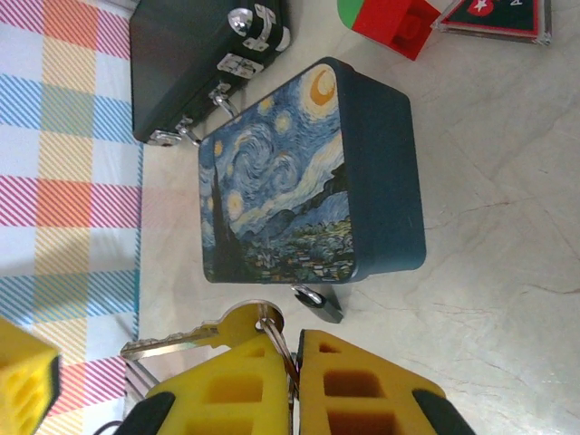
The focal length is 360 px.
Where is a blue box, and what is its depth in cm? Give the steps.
Position in the image: (299, 173)
Edges: (303, 71), (315, 283)
Span in pixels = √((315 − 303)² + (283 − 71)²) = 212 px
Actual span ≈ 12.7 cm
Depth = focal length × actual span ÷ span in pixels = 360 × 12.7 ÷ 212 = 21.6 cm
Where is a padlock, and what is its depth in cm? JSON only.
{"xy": [318, 304], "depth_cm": 27.0}
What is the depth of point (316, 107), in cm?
20.7
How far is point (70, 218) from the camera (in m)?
0.670
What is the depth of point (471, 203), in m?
0.211
